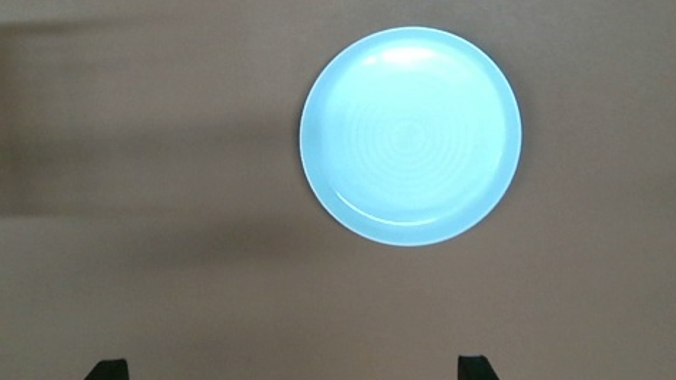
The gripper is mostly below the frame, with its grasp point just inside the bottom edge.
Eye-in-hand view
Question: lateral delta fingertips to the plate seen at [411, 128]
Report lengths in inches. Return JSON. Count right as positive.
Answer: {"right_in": 3.3}

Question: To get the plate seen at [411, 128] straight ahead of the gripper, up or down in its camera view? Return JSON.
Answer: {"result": "up"}

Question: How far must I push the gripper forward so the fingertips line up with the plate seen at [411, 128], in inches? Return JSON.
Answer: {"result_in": 12.6}

